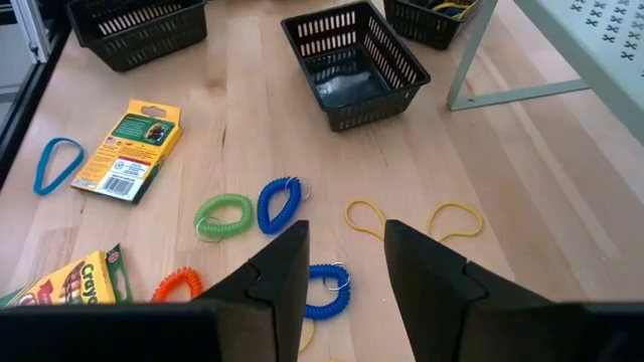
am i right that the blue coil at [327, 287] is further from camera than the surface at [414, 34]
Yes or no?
No
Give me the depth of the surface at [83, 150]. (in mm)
Roughly 356mm
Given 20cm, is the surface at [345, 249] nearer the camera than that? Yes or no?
No
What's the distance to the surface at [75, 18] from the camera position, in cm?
Roughly 40.6cm
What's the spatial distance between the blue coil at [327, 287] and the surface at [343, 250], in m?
Roughly 0.034m
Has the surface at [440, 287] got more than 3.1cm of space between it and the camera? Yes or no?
Yes
